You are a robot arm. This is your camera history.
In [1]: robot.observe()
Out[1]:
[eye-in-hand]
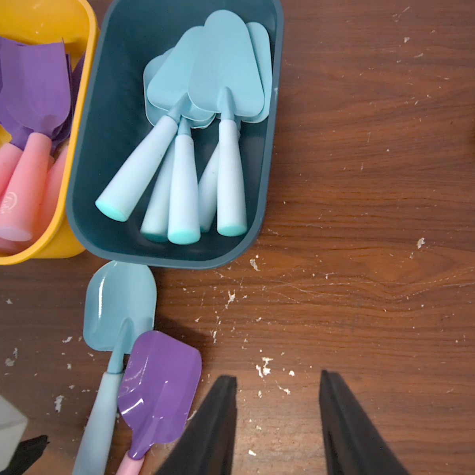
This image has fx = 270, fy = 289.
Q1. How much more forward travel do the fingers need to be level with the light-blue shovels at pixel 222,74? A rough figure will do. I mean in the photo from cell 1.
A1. 10 inches.

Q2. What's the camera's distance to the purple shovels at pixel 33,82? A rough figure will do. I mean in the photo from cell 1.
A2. 11 inches.

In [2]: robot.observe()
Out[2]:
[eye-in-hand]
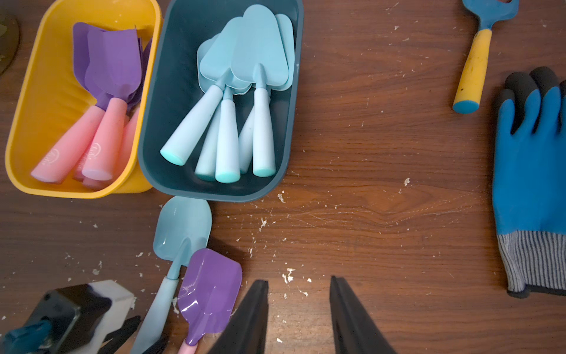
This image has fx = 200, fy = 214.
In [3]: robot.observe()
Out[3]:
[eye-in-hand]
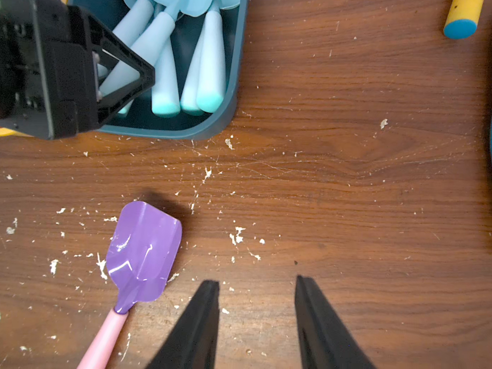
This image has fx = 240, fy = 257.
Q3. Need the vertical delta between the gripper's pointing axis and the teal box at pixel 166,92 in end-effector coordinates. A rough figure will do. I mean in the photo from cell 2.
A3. Up by 3 inches.

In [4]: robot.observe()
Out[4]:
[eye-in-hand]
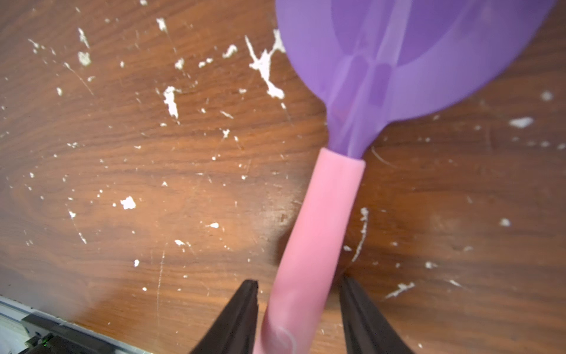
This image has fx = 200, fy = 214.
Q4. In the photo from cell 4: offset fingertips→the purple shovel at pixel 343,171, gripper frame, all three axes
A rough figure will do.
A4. Right by 1 inch, up by 2 inches, forward by 0 inches.

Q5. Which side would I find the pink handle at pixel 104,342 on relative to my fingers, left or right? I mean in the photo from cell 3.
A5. Left.

